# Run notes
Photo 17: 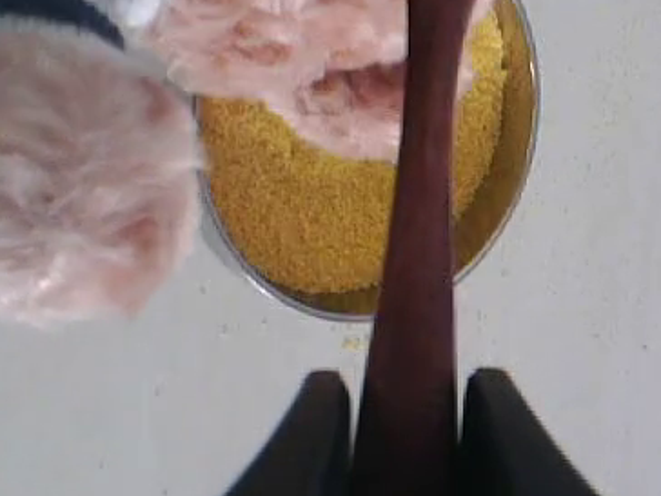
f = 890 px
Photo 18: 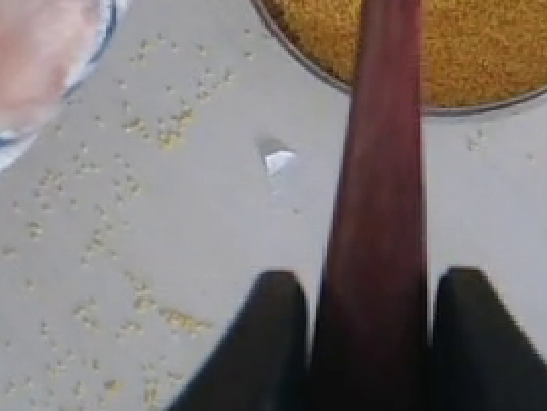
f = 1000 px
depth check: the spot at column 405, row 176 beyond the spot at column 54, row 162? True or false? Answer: false
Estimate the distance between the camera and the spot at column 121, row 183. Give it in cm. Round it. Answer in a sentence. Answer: The distance between the lens and the spot at column 121, row 183 is 38 cm.
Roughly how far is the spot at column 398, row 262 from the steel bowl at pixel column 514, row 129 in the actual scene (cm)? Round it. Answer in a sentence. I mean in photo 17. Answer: From the spot at column 398, row 262 to the steel bowl at pixel column 514, row 129 it is 24 cm.
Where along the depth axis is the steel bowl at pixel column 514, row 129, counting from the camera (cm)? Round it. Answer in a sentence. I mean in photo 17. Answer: The depth of the steel bowl at pixel column 514, row 129 is 33 cm.
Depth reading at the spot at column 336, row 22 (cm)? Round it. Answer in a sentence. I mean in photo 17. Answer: Measured from the camera, the spot at column 336, row 22 is 18 cm away.
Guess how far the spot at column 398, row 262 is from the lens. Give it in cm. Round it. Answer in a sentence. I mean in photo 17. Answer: Along the camera's viewing axis, the spot at column 398, row 262 is 10 cm out.
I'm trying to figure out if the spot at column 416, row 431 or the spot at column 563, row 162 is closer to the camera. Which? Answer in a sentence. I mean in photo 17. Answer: For the spot at column 416, row 431 versus the spot at column 563, row 162, closer to the camera is the spot at column 416, row 431.
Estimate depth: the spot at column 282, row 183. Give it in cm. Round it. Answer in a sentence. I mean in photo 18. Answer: From the lens, the spot at column 282, row 183 is about 37 cm away.
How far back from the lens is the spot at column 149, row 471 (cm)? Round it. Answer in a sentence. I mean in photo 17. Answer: Looking through the camera, the spot at column 149, row 471 is about 34 cm away.
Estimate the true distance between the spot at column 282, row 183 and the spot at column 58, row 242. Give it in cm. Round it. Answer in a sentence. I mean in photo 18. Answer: Measured point to point, the spot at column 282, row 183 and the spot at column 58, row 242 are 9 cm apart.
